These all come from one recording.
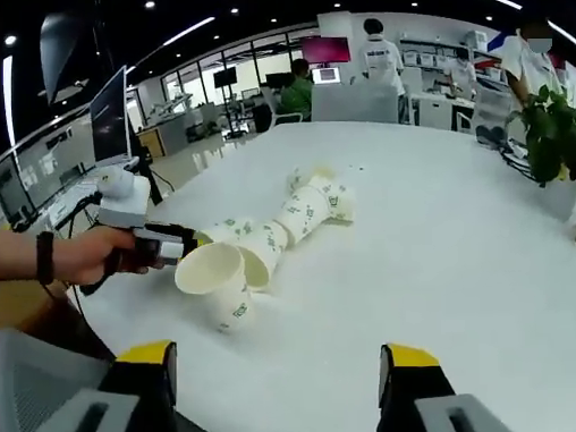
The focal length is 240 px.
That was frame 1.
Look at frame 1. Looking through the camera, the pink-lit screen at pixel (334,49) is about 2.424 meters away.
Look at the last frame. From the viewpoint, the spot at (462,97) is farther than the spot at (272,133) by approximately 1.465 meters.
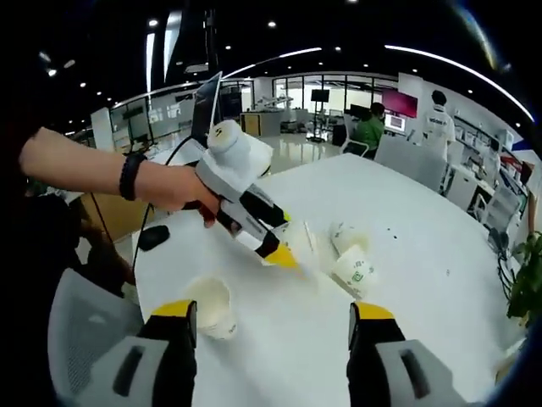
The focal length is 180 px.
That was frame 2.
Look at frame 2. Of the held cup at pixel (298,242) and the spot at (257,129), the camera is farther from the spot at (257,129).
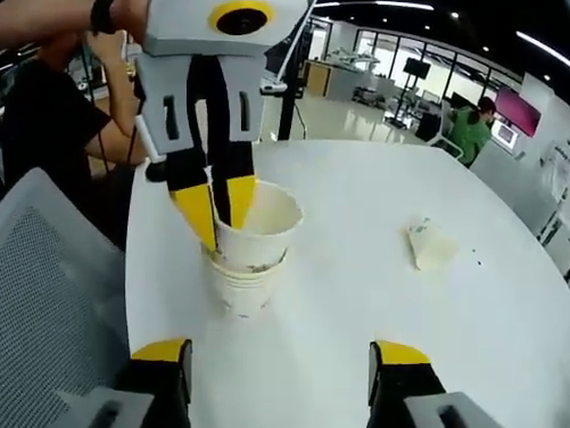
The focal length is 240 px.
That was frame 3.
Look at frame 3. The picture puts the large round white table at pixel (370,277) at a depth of 0.317 meters.
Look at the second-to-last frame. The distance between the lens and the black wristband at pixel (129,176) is 0.172 meters.
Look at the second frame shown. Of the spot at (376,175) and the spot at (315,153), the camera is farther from the spot at (315,153).
